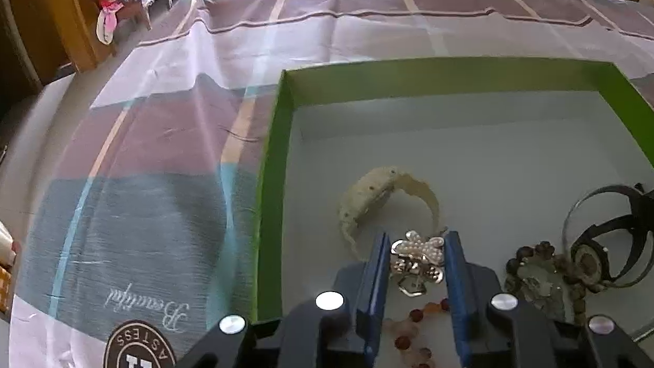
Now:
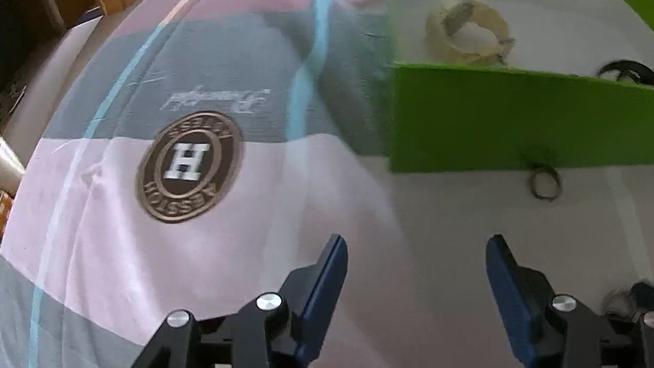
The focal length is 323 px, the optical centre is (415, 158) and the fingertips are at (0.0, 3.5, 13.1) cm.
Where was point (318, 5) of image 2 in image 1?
[223, 177]
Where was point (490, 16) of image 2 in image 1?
[419, 188]
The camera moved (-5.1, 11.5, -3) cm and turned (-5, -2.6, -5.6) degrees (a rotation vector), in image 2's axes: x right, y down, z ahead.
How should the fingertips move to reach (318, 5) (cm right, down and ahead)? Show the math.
In image 1: (223, 177)
Lens distortion: too large to triangulate
Depth: about 25.5 cm
Right of the camera: about -8.6 cm
Down from the camera: about -13.6 cm
Offset = (right, down, depth) - fingertips = (-8.6, -13.6, 25.5) - (0.0, 3.5, 13.1) = (-8.6, -17.1, 12.4) cm
Is that point where the fingertips would close? no
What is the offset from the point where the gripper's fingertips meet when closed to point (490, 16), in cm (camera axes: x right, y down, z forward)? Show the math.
In image 1: (419, 188)
Lens distortion: too large to triangulate
Depth: about 23.1 cm
Right of the camera: about 5.9 cm
Down from the camera: about -11.2 cm
Offset = (right, down, depth) - fingertips = (5.9, -11.2, 23.1) - (0.0, 3.5, 13.1) = (5.9, -14.7, 10.0) cm
Is that point where the fingertips would close? no
